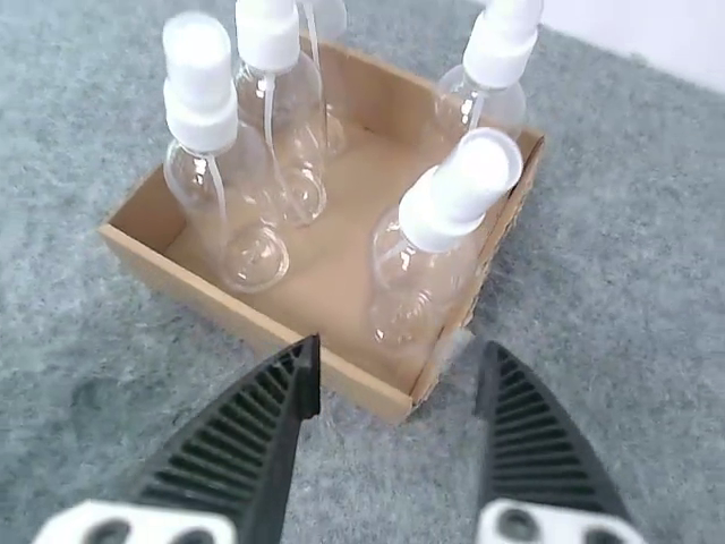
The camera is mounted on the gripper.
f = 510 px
Prompt: Tell me if the spot at pixel x=683, y=418 is nearer to the camera than 47 centimetres. Reply YES or NO.
Response: YES.

Prompt: Out of the spot at pixel x=284, y=268 and the spot at pixel x=339, y=445, which is closer in?
Response: The spot at pixel x=339, y=445.

Prompt: depth check: the spot at pixel x=545, y=308 vs the spot at pixel x=528, y=422, which is farther
Response: The spot at pixel x=545, y=308.

